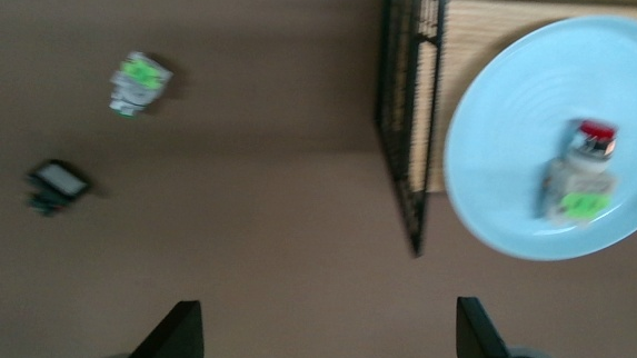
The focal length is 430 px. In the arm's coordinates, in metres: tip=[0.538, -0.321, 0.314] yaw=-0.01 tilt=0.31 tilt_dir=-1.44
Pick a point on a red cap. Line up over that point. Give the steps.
Red cap: pixel (598, 131)
Where the gripper would land: (334, 90)
Offset right in the image: about 0.182 m
Offset up in the image: about 0.014 m (measured parallel to the ground, though from here the point appears below the landing spot)
Image right, in the arm's axes = (cos(yaw), sin(yaw)) = (cos(-0.01), sin(-0.01)) = (1.000, -0.010)
Image up, in the arm's axes = (-sin(yaw), cos(yaw)) = (0.010, 1.000)
Move = offset right * image right + offset up * image up = 0.182 * (1.000, -0.010) + 0.014 * (0.010, 1.000) = (0.182, 0.012) m
Goal = tip + move = (0.538, -0.321) + (0.182, 0.012) = (0.720, -0.309) m
Length of the move = sqrt(0.182^2 + 0.012^2) = 0.182 m
Lined up already (within 0.02 m)? 0.182 >= 0.02, so no
